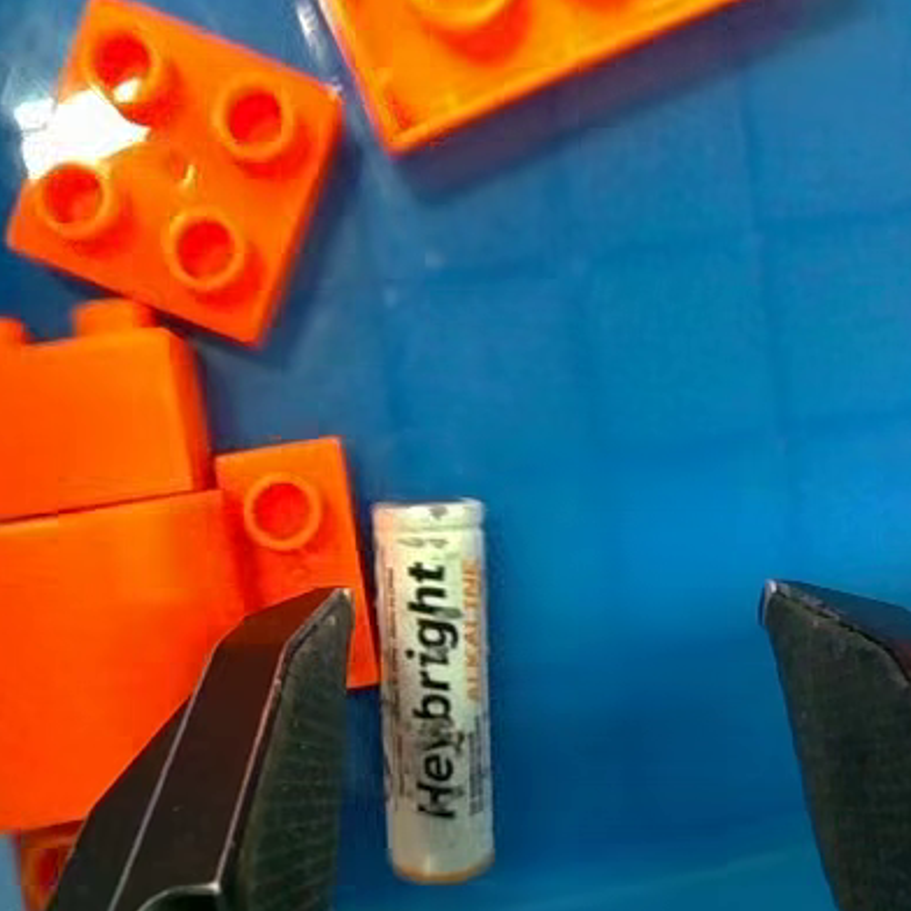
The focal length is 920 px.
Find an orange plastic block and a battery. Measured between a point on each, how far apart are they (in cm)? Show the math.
Orange plastic block: at (180, 168), depth: about 10.4 cm
Battery: at (426, 544), depth: about 11.2 cm
Offset in the image plane: about 5.1 cm
Depth offset = 11.2 - 10.4 = 0.8 cm
Straight-line distance = sqrt(offset in the image plane^2 + depth offset^2) = sqrt(5.1^2 + 0.8^2) = 5.2 cm
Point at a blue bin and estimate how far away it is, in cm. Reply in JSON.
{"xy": [798, 293], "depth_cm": 12.3}
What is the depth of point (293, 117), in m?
0.102
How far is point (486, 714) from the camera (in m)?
0.118
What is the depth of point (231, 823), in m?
0.063
